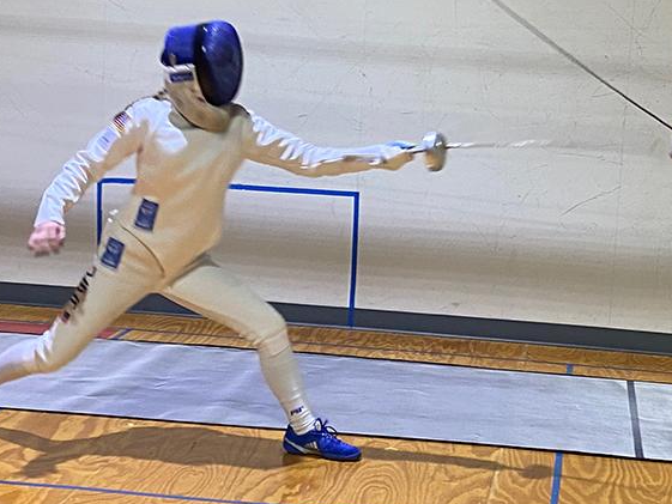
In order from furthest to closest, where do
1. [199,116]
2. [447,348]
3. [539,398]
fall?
[447,348]
[539,398]
[199,116]

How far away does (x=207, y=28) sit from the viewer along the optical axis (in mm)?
2657

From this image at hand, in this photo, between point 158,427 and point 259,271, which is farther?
point 259,271

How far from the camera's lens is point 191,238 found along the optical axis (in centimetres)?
272

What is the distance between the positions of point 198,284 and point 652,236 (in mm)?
2086

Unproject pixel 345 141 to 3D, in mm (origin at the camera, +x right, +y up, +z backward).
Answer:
(38, 431, -4381)

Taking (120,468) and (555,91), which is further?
(555,91)

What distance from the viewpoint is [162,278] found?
2.77 meters

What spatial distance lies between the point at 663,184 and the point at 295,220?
4.72ft

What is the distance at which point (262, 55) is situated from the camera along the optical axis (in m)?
4.40

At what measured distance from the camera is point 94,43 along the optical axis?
452 cm

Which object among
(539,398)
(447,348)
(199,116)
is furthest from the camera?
(447,348)

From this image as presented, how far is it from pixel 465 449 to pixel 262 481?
22.9 inches

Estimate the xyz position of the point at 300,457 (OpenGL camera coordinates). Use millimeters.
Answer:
(-90, -522, -2864)

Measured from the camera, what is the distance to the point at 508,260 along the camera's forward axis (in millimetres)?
4309

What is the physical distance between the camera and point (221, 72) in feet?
8.64

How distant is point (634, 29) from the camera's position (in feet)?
13.4

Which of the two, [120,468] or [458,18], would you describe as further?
[458,18]

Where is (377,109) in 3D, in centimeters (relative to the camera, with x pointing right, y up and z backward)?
(16, 55, -434)

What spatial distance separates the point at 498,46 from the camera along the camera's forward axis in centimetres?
421

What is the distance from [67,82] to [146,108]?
195 centimetres

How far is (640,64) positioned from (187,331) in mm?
1968

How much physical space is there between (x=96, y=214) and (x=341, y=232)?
39.4 inches
